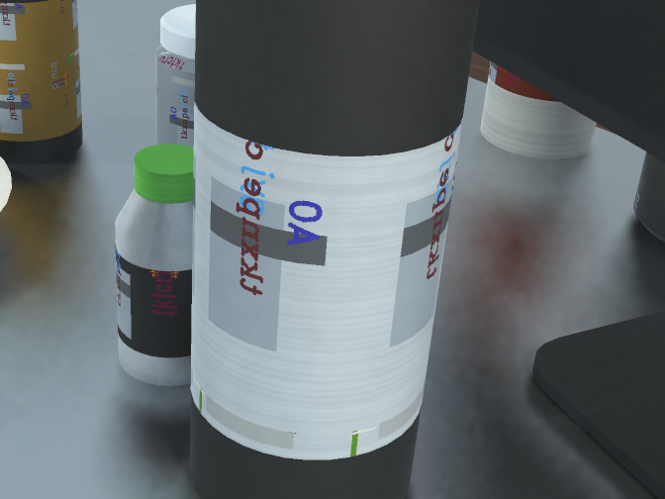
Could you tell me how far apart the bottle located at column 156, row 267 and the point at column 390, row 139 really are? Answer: Just about 155mm.
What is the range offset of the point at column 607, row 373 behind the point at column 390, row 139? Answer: Roughly 167mm.
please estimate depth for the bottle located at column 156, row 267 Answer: It's roughly 438mm from the lens.
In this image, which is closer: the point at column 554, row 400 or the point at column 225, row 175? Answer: The point at column 225, row 175 is in front.
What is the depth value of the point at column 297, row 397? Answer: Its depth is about 359mm.
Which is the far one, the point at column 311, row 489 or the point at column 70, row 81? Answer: I think the point at column 70, row 81.
